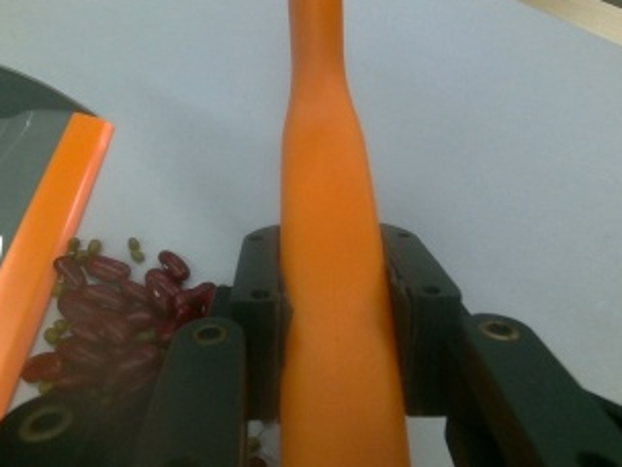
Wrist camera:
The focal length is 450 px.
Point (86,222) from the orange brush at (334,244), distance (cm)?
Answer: 11 centimetres
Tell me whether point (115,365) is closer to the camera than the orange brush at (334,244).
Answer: no
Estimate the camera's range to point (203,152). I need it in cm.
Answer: 19 centimetres
